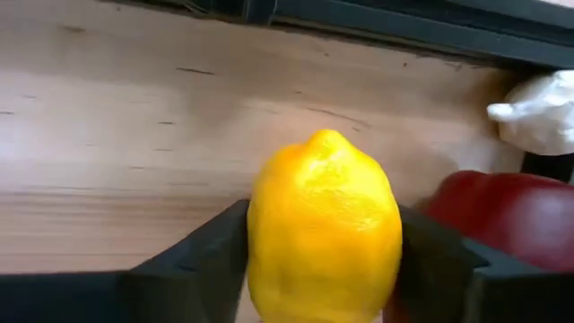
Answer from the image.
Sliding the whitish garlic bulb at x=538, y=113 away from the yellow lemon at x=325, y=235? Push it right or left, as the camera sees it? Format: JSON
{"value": "right"}
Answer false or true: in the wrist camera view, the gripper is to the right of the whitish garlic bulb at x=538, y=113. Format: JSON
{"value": "false"}
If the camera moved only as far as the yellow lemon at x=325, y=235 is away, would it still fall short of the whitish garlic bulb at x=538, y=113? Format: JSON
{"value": "yes"}
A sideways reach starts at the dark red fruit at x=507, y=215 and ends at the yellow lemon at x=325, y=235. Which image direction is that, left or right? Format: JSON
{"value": "left"}
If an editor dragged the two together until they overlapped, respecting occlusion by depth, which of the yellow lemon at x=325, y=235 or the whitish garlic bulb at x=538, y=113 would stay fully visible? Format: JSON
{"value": "the yellow lemon"}
